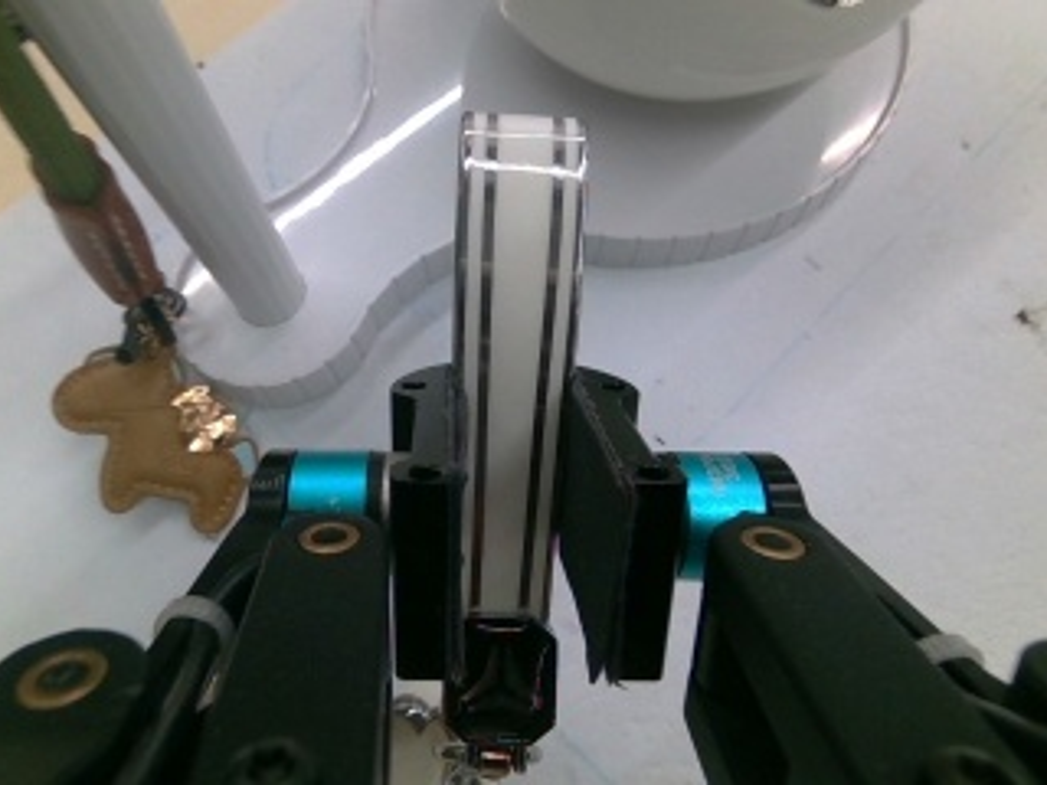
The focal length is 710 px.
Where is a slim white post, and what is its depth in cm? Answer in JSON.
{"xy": [109, 40], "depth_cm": 10.9}
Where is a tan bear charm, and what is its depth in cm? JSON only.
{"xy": [161, 417], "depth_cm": 18.9}
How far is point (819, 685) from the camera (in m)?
0.053
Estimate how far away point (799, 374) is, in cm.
19.4
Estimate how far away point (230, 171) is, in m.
0.145
